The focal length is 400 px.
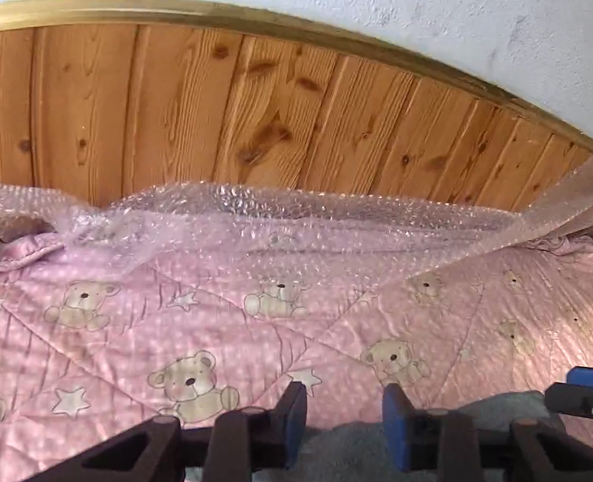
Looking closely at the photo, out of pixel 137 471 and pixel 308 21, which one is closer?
pixel 137 471

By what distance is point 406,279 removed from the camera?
437 mm

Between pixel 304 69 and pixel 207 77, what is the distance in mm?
89

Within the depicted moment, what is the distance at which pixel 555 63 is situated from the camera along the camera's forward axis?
429 mm

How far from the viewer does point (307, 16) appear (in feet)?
1.069

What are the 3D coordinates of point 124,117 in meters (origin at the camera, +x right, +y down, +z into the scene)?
(-0.153, -0.113, 0.324)

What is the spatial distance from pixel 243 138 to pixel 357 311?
0.199 m

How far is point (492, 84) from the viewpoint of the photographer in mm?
423

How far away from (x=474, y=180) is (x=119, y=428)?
0.503 m

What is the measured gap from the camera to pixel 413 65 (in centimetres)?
38.4

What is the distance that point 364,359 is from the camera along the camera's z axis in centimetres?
32.9

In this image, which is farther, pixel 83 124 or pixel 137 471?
pixel 83 124

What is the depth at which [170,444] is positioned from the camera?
8.1cm

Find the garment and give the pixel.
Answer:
(341, 448)

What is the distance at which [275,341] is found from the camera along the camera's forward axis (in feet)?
1.055

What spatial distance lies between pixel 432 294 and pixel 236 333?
9.11 inches

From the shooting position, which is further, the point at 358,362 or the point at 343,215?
the point at 343,215

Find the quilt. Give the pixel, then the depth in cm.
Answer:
(125, 340), 28.6 cm

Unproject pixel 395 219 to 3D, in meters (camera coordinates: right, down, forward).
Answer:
(0.113, -0.026, 0.454)

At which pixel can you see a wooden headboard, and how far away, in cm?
(233, 107), 35.7 cm
